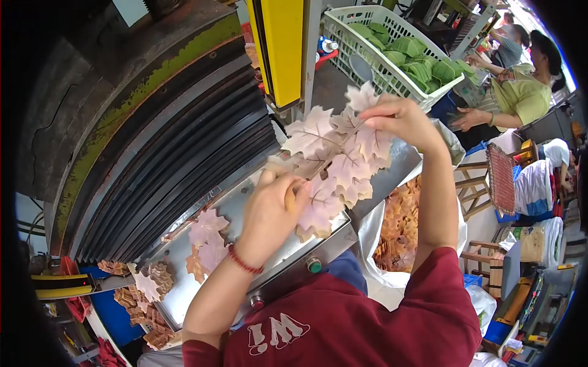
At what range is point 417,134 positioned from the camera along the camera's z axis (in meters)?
0.225

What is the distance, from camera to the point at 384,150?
327 mm

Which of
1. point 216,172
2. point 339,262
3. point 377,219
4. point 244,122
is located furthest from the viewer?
point 377,219

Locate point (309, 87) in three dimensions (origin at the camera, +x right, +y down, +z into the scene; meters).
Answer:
(0.005, -0.107, 0.180)

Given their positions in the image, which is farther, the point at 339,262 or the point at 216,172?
the point at 339,262

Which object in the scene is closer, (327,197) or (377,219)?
(327,197)

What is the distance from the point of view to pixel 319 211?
12.11 inches

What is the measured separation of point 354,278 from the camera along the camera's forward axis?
16.65 inches

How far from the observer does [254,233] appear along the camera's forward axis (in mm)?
212

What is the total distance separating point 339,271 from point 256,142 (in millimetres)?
353

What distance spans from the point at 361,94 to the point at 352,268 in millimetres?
416

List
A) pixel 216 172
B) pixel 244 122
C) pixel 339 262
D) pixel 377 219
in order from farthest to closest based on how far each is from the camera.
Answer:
pixel 377 219, pixel 339 262, pixel 216 172, pixel 244 122

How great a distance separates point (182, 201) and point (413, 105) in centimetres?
41.8

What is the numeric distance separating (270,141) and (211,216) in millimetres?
192

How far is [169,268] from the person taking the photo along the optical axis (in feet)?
1.074

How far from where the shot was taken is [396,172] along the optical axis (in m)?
0.384

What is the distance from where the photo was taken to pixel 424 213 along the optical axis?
10.70 inches

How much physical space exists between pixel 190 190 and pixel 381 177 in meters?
0.378

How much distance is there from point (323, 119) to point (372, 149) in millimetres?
118

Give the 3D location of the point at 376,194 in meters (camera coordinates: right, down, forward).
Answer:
(0.150, 0.013, 0.373)

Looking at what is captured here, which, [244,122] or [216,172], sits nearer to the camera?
[244,122]

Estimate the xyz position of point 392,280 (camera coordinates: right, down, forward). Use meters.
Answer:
(0.287, 0.303, 0.517)

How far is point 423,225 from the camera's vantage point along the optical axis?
0.279 metres
